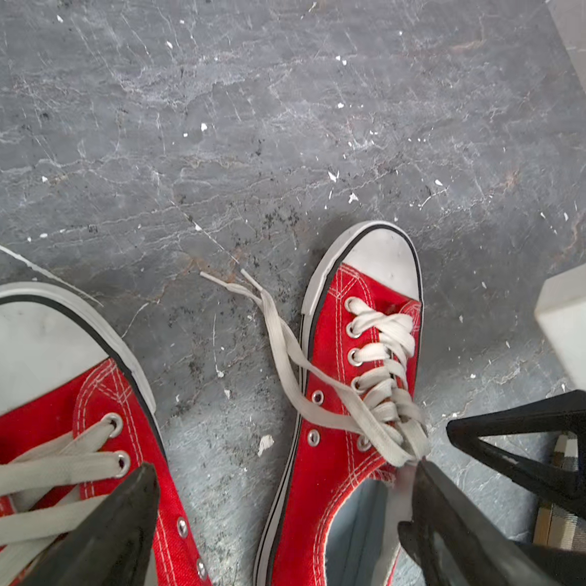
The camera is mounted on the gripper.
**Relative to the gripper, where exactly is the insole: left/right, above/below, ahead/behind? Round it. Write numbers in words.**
Right by four centimetres, then down by ten centimetres, then forward by four centimetres.

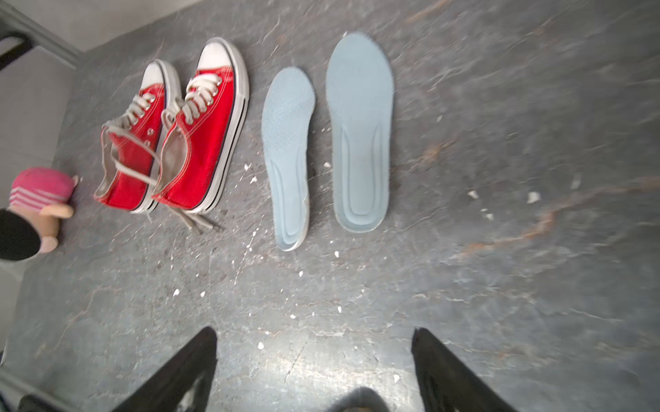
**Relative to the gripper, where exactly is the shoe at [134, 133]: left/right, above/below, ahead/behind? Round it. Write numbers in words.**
Left by thirty centimetres, then up by two centimetres, then forward by thirty-two centimetres.

